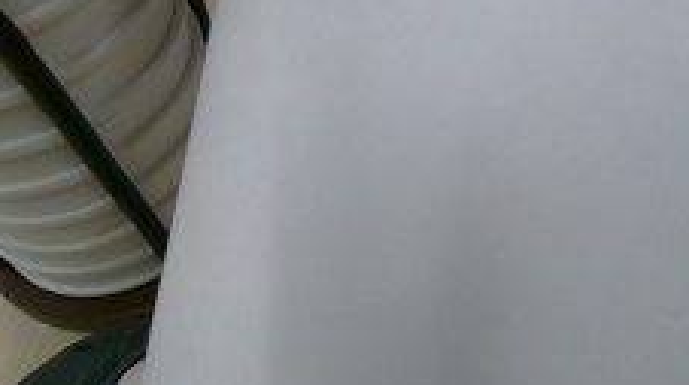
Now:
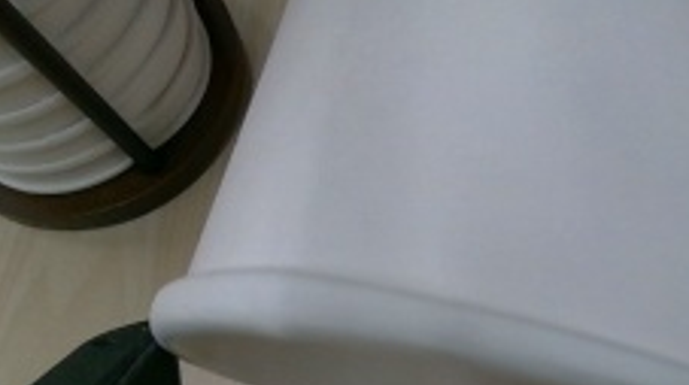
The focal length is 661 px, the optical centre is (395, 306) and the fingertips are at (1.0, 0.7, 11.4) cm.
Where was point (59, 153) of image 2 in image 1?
[97, 256]
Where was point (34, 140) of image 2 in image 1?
[75, 243]
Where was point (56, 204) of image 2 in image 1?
[85, 306]
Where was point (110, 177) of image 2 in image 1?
[142, 283]
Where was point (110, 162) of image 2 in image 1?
[144, 268]
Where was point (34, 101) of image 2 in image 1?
[84, 205]
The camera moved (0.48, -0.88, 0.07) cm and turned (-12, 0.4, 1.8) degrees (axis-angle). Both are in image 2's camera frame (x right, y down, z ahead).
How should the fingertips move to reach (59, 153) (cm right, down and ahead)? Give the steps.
Match in image 1: (97, 256)
Lens distortion: small
Corrected for the turn = (97, 256) rotated by (12, -0.4, -1.8) degrees = (76, 122)
Disparity in y = 122 - 153 = -31 px
Pixels from centre = 122 - 306 = -184 px
Depth = (focal length * move down - pixels from centre * move ahead) / disparity = (661 * (-0.88) - (-184) * 0.07) / (-31) = (-581.68 - (-12.88)) / (-31) = -568.8 / (-31) = 18.3 cm
Right of the camera = (x - centre x) * depth / focal length = (59 - 395) * 18.3 / 661 = -9.3 cm
Down from the camera = (y - centre y) * depth / focal length = (153 - 306) * 18.3 / 661 = -4.2 cm
From the fingertips = (right, down, depth) - fingertips = (-9.3, -4.2, 18.3) - (1.0, 0.7, 11.4) = (-10.3, -4.9, 6.9) cm
Would closing now pinch that exact spot? no
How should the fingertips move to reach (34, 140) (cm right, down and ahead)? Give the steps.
Match in image 1: (75, 243)
Lens distortion: small
Corrected for the turn = (75, 243) rotated by (12, -0.4, -1.8) degrees = (52, 109)
Disparity in y = 109 - 140 = -31 px
Pixels from centre = 109 - 306 = -197 px
Depth = (focal length * move down - pixels from centre * move ahead) / disparity = (661 * (-0.88) - (-197) * 0.07) / (-31) = (-581.68 - (-13.79)) / (-31) = -567.89 / (-31) = 18.3 cm
Right of the camera = (x - centre x) * depth / focal length = (34 - 395) * 18.3 / 661 = -10.0 cm
Down from the camera = (y - centre y) * depth / focal length = (140 - 306) * 18.3 / 661 = -4.6 cm
From the fingertips = (right, down, depth) - fingertips = (-10.0, -4.6, 18.3) - (1.0, 0.7, 11.4) = (-11.0, -5.3, 6.9) cm
Would closing now pinch that exact spot? no
